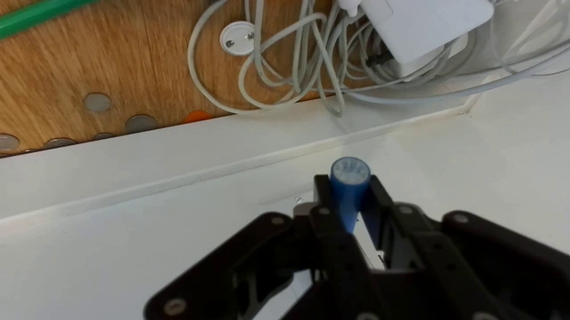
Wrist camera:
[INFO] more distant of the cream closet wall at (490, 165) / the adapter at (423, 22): The cream closet wall.
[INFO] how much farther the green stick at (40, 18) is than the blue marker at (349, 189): 3.2 centimetres.
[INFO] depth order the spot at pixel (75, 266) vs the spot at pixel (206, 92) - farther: The spot at pixel (206, 92).
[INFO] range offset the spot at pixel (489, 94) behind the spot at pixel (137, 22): 17.2 centimetres.
